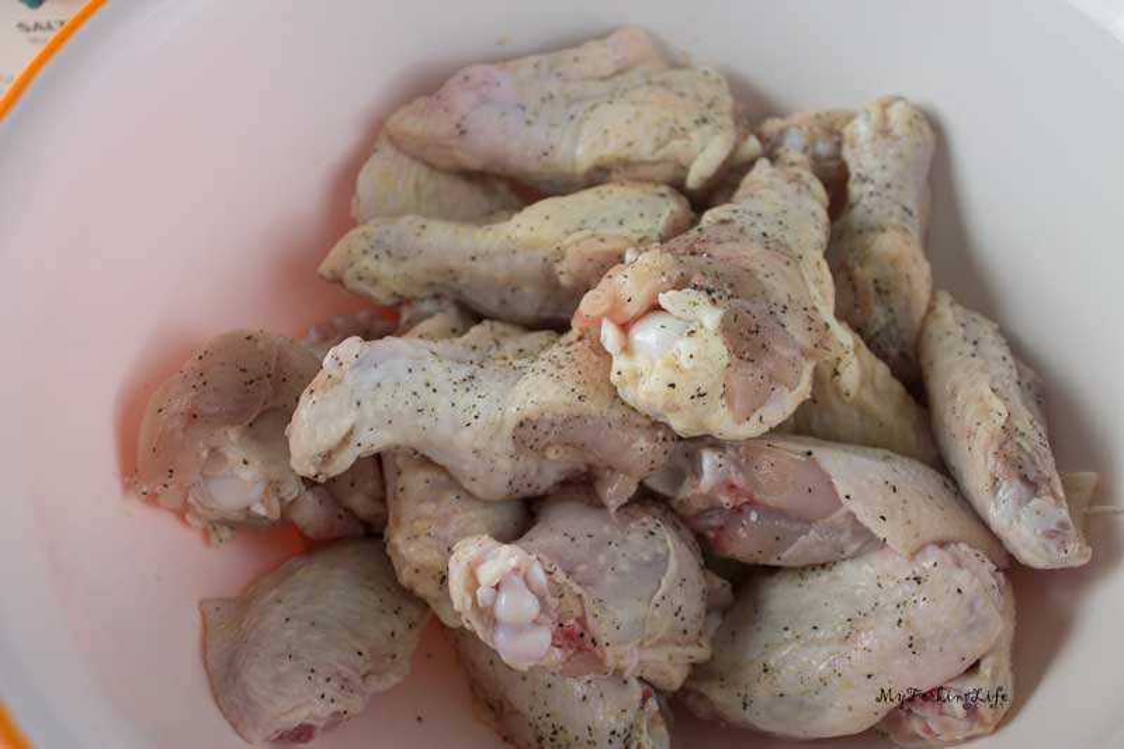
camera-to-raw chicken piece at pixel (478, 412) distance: 358 mm
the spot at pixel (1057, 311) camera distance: 385 mm
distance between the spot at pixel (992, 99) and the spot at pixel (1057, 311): 57 mm
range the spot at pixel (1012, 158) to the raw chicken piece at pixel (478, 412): 152 mm
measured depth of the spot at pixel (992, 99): 393 mm
